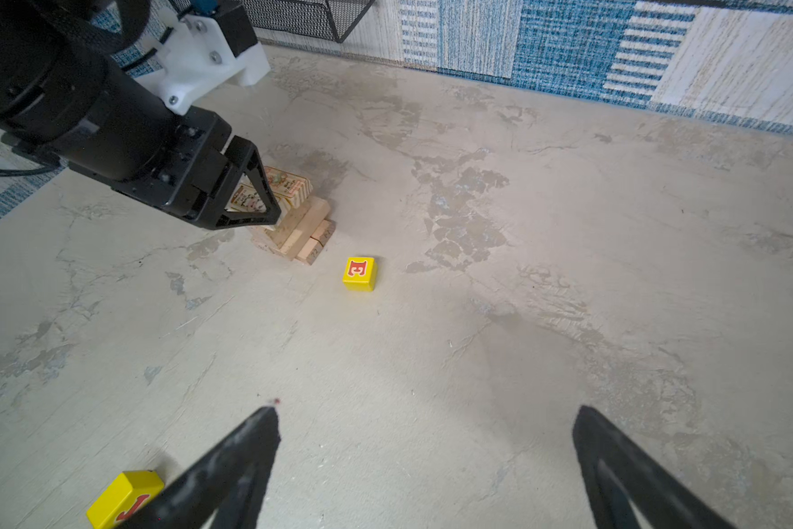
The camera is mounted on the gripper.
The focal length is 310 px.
Tell me the gap between the fingertips and the red-lettered yellow block at column 361, row 269.
(1) 15 centimeters (2) 36 centimeters (3) 23 centimeters
-> 3
